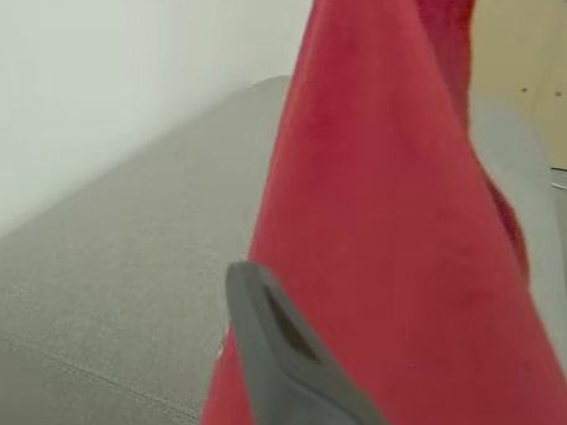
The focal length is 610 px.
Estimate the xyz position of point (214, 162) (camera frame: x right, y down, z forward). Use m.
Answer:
(-0.090, -0.065, 0.811)

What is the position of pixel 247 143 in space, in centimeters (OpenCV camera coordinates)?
(-5.1, -9.8, 89.2)

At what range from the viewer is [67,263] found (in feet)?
1.788

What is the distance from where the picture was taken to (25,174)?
69.6cm

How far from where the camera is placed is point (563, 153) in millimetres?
1970

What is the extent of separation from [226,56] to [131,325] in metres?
0.834

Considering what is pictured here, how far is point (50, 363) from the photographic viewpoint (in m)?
0.467

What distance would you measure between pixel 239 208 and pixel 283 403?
23.54 inches

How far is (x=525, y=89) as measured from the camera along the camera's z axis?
6.326ft

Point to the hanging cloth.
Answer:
(416,321)

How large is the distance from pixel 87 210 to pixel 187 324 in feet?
0.758

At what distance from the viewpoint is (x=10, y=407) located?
476 millimetres

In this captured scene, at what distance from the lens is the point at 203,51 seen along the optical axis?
43.54 inches

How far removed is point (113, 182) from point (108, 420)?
14.24 inches

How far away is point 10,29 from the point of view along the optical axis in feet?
1.988
